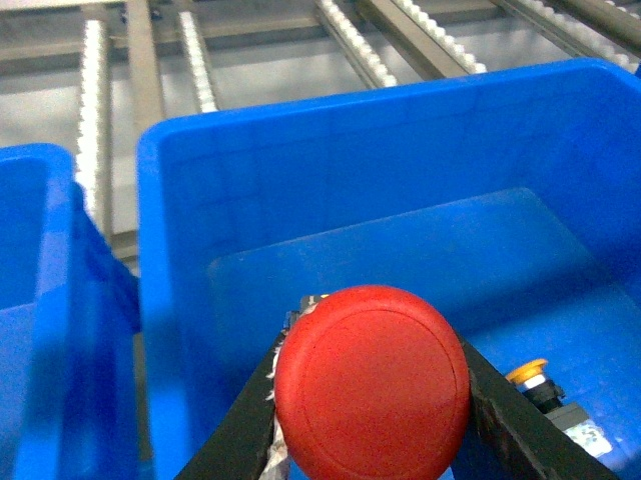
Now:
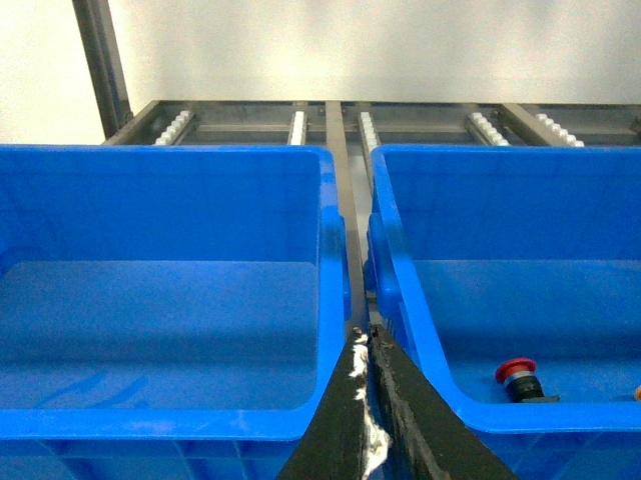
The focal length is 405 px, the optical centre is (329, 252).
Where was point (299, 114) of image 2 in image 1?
[93, 25]
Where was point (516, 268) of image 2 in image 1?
[378, 230]
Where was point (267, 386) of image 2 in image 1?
out of view
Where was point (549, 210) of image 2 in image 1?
[405, 162]
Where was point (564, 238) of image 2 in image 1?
[426, 186]
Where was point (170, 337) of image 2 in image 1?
out of view
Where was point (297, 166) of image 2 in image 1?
[27, 179]
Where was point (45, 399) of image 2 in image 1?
out of view
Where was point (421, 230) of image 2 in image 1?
[253, 216]
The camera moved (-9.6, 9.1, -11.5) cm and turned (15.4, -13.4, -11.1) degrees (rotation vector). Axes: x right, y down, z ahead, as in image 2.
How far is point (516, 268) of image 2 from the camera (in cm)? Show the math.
Match in image 1: (378, 230)
Lens distortion: small
Corrected for the turn = (378, 230) rotated by (-15.4, 13.4, 11.1) degrees = (474, 363)
Shift in y = 363 - 268 = 95 px
Pixels from centre = 363 - 252 = 111 px
Depth = (focal length * move down - pixels from centre * move ahead) / shift = (405 * 9.1 - 111 * (-11.5)) / 95 = (3685.5 - (-1276.5)) / 95 = 4962 / 95 = 52.2 cm
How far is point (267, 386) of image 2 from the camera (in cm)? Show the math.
Match in image 1: out of view, so can't triangulate
Estimated depth ≈ 38.8 cm
